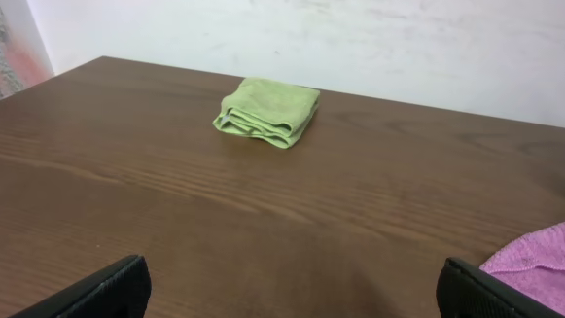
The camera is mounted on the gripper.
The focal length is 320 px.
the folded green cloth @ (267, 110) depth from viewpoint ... 460 mm
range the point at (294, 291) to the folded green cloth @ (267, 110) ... 269 mm
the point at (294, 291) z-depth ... 264 mm
